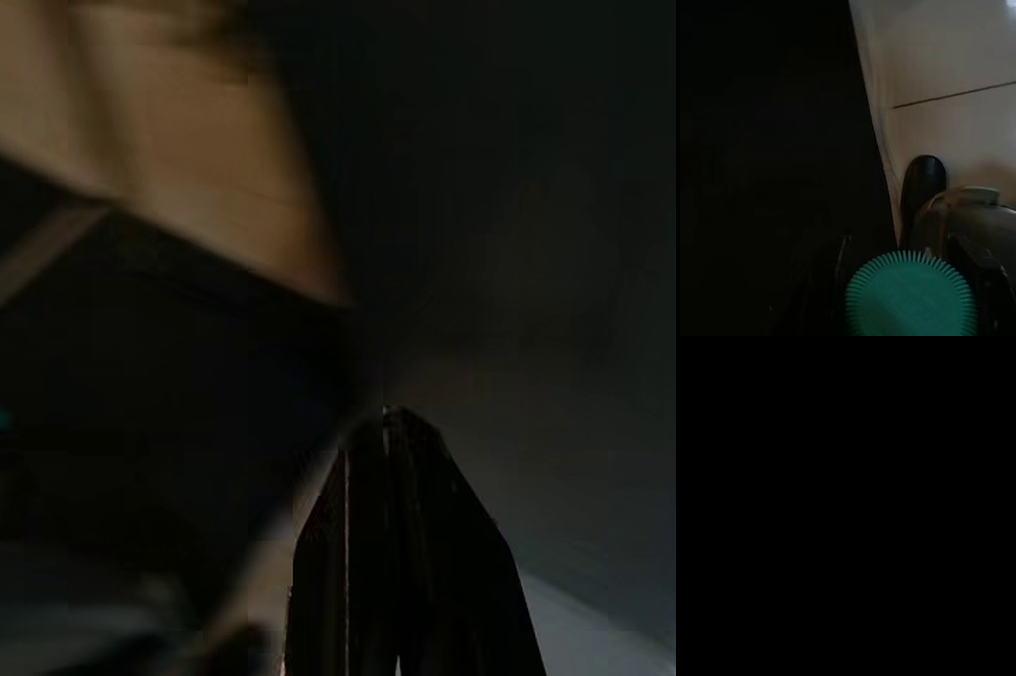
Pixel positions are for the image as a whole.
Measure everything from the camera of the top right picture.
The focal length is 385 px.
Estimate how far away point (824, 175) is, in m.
0.55
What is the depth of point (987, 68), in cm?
54.5
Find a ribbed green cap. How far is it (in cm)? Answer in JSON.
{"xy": [910, 328], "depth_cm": 7.7}
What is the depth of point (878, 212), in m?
0.57
